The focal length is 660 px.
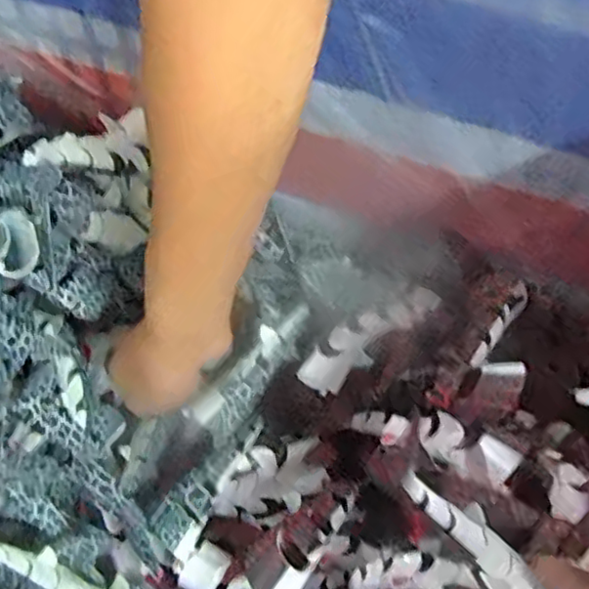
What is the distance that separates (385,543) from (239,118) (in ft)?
1.101

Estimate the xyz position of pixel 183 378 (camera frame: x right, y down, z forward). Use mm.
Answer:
(-76, 57, 440)

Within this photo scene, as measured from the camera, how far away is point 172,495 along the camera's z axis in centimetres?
52.3

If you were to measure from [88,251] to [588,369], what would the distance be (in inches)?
17.19

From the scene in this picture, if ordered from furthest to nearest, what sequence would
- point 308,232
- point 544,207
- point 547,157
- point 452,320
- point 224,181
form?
point 308,232 > point 452,320 > point 544,207 > point 547,157 > point 224,181

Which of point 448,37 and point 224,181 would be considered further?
point 448,37

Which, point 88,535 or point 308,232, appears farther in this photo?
point 308,232

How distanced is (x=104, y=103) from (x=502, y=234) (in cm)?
36.7

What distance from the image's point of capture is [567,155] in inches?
18.42

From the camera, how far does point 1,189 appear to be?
1.553ft

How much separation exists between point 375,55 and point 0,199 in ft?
0.938

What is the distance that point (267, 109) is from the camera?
1.102ft

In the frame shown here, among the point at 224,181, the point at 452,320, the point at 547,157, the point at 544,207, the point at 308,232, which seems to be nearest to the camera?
the point at 224,181

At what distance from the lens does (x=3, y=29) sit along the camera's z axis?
547mm

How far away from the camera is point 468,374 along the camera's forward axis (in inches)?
20.13

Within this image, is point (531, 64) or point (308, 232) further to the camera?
point (308, 232)

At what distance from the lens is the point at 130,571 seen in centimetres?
48.4

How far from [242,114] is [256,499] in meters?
0.357

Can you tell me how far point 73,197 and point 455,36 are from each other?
30.3cm

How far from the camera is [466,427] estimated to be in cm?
48.6

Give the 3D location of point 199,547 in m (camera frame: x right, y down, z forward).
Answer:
(-0.077, 0.206, 0.526)

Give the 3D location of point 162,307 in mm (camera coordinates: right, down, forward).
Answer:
(-79, 8, 388)

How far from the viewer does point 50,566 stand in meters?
0.439
